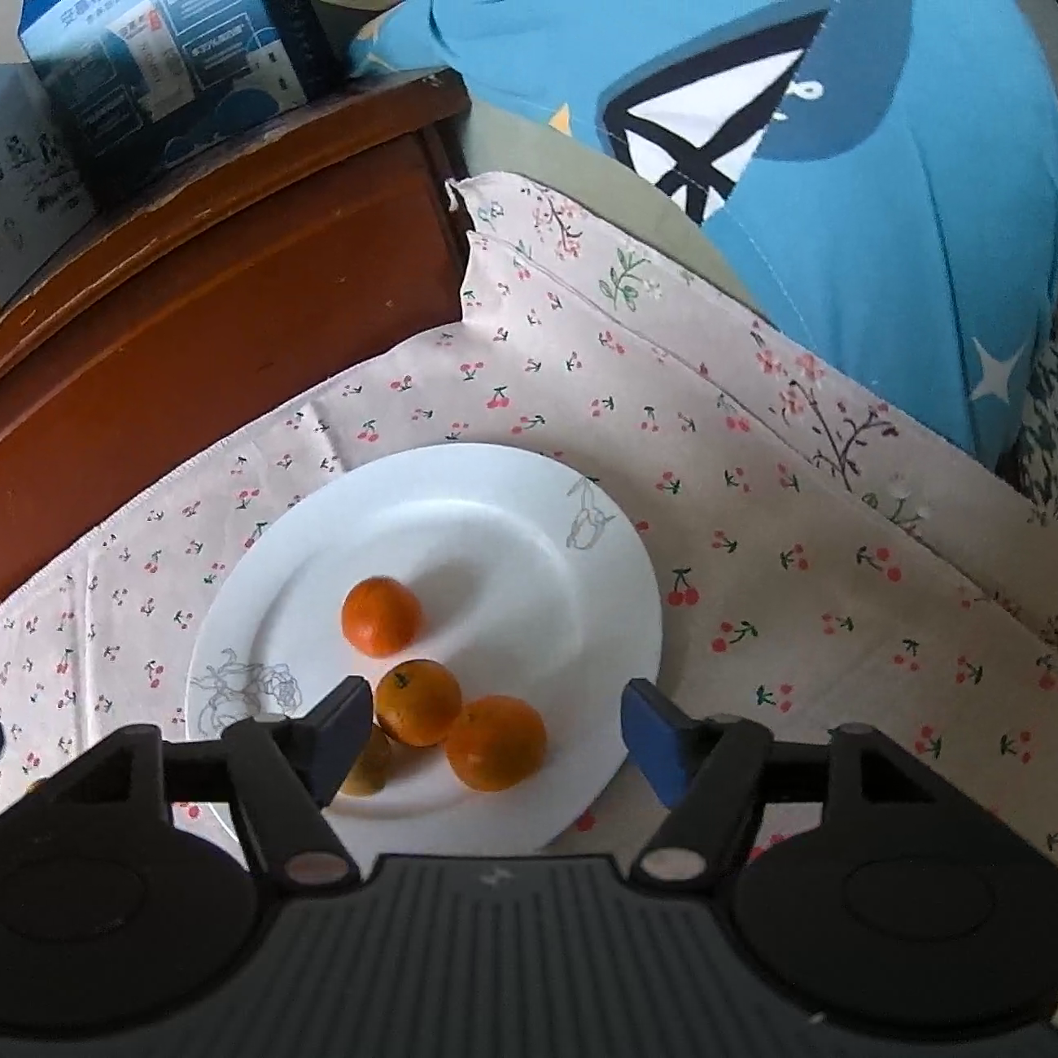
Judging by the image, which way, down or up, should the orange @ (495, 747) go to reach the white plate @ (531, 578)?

Up

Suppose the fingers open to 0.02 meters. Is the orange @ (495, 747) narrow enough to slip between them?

No

